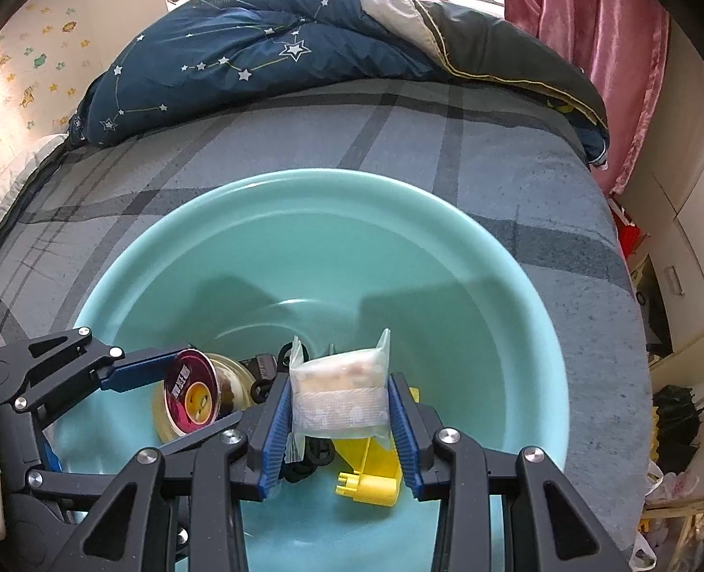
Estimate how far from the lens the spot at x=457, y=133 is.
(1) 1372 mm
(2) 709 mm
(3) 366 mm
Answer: 3
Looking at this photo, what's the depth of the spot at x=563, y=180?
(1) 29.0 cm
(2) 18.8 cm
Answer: 1
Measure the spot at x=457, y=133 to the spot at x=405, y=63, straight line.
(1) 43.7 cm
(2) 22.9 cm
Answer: 2
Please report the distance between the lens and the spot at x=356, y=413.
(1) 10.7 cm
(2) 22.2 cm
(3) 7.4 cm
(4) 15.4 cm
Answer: 1
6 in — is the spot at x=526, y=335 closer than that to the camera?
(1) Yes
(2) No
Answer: 1
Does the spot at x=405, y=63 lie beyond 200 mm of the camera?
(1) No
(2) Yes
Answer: 2
